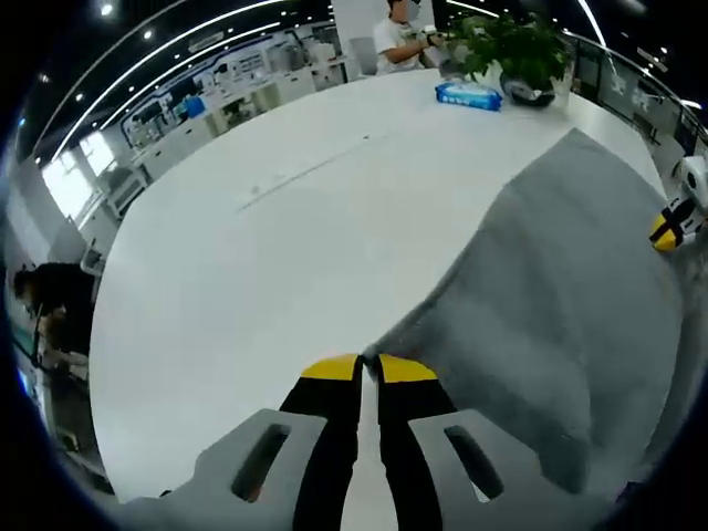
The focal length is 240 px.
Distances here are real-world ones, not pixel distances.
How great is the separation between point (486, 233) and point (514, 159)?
196 mm

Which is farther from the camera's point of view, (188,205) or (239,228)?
(188,205)

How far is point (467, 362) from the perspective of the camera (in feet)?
0.429

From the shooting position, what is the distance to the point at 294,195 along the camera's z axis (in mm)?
303

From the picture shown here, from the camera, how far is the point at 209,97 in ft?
5.564

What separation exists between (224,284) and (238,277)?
0.069 feet

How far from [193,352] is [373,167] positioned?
0.322 m

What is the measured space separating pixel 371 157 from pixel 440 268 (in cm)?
21.6

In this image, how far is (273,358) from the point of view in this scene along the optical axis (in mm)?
171

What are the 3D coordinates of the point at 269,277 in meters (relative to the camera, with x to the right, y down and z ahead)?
(-0.094, 0.018, 0.223)

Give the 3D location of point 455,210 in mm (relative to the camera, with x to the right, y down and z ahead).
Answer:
(99, -52, 235)

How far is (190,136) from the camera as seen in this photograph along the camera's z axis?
4.940 feet

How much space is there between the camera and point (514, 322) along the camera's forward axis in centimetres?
14.2

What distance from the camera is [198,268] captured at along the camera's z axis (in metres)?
0.253

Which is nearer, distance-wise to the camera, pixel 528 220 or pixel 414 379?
pixel 414 379

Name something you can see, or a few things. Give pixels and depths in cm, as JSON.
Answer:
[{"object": "white table", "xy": [242, 266], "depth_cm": 24.0}]

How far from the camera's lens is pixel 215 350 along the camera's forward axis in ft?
0.595

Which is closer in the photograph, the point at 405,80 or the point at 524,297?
the point at 524,297
